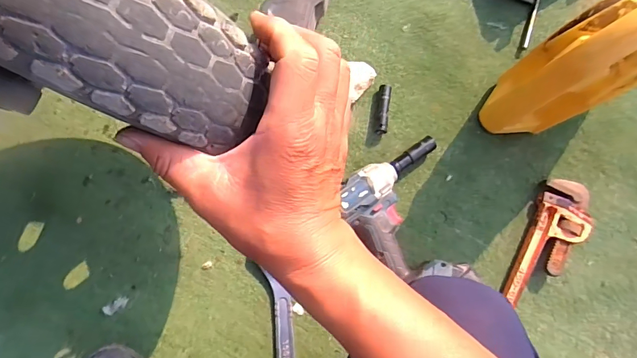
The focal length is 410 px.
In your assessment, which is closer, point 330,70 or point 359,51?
point 330,70

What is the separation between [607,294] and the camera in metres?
0.648

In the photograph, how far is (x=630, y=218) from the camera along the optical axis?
0.671 meters

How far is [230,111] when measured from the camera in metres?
0.236

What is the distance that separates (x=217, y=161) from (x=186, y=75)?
5.6cm

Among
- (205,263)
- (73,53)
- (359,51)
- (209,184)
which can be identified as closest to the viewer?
(73,53)

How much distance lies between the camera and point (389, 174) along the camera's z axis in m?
0.608

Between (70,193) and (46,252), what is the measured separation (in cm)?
9.3

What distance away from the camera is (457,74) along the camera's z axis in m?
0.684

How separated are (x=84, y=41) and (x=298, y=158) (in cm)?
11.6

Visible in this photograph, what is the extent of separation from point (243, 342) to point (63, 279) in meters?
0.285

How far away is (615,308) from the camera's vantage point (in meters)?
0.644

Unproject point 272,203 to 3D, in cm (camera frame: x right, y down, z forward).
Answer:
(-2.7, 1.4, 24.0)

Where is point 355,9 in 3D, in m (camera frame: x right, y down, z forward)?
(0.064, -0.290, 0.708)

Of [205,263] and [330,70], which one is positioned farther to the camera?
[205,263]

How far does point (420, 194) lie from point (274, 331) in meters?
0.303

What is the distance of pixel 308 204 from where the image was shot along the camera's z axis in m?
0.252

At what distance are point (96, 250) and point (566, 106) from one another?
2.300 feet

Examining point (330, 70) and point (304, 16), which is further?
point (304, 16)

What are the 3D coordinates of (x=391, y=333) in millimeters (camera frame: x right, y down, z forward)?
(45, 95, 254)

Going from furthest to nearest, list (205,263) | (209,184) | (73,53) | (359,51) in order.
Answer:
(359,51) > (205,263) > (209,184) > (73,53)

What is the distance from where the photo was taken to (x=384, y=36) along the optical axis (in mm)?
698

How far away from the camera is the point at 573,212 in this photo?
628 mm
